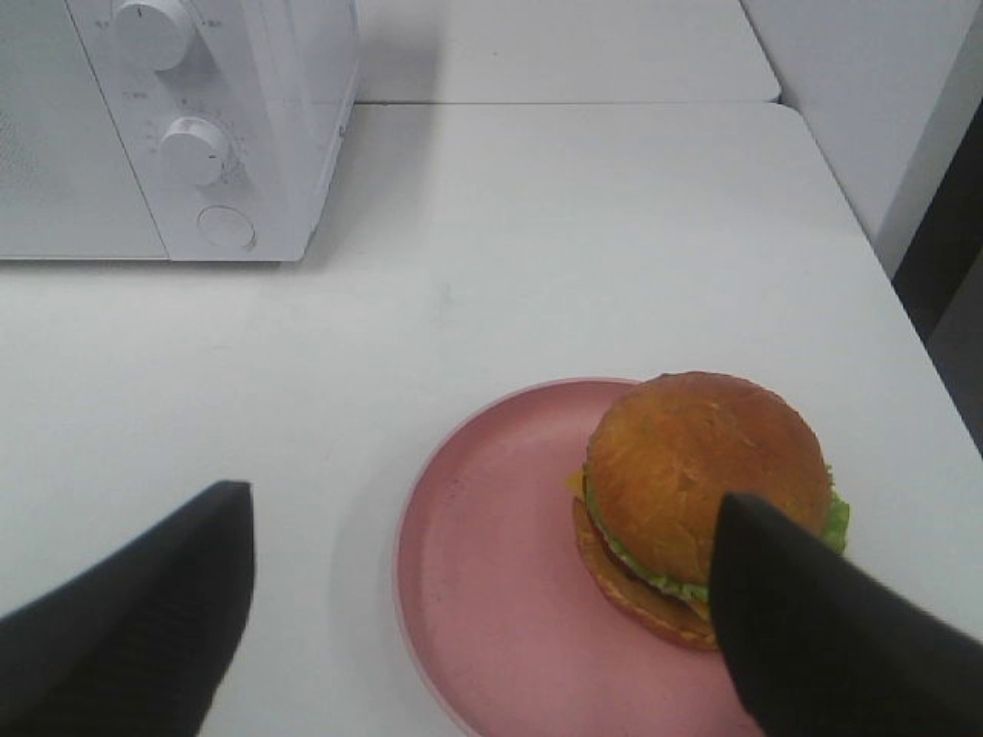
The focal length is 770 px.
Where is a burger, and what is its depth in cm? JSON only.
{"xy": [699, 469], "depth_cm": 30.1}
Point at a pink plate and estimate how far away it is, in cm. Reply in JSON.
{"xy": [492, 570], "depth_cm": 37.2}
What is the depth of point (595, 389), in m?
0.430
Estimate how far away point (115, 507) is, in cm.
41.2
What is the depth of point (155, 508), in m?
0.411
